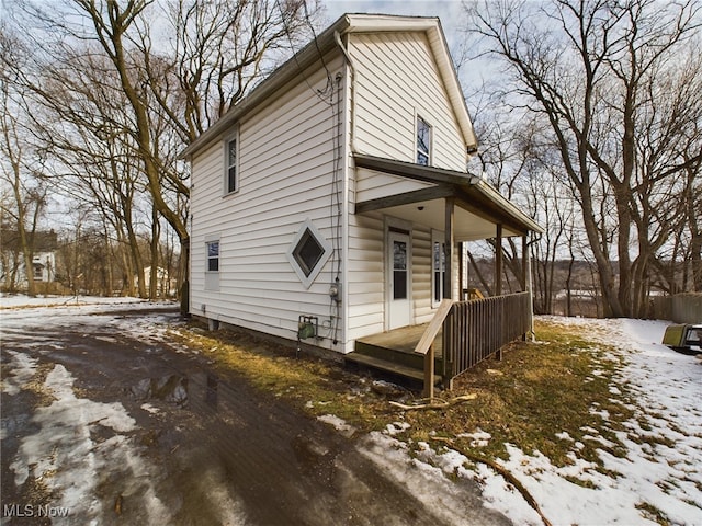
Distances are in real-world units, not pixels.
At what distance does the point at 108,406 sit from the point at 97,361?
2314mm

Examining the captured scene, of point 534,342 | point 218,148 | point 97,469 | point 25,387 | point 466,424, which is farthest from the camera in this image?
point 218,148

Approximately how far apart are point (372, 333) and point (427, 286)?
94.3 inches

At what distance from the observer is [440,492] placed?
2.07 m

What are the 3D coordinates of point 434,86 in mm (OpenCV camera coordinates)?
(2169, -4580, 7539)

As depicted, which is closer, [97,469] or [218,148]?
[97,469]

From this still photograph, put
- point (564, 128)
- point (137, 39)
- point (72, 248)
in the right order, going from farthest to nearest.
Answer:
point (72, 248) → point (564, 128) → point (137, 39)

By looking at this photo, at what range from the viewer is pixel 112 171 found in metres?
16.5

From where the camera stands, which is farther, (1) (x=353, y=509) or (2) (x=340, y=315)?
(2) (x=340, y=315)

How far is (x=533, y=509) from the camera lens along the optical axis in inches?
75.5

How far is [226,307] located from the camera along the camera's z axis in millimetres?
7516

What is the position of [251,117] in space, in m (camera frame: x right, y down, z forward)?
(-2.33, -3.41, 6.85)

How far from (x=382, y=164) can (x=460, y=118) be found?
19.7ft

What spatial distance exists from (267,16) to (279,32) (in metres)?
0.55

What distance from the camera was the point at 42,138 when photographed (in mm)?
10961

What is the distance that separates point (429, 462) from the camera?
2398 millimetres

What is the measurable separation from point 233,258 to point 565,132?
15.3 meters

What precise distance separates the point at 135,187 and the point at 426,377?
20.1 meters

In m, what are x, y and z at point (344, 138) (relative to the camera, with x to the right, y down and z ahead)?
(-0.10, -2.04, 4.78)

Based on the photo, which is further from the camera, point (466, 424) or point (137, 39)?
point (137, 39)

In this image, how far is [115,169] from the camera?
16.5 meters

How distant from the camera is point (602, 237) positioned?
1441 centimetres

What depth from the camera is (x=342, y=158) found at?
4801 millimetres
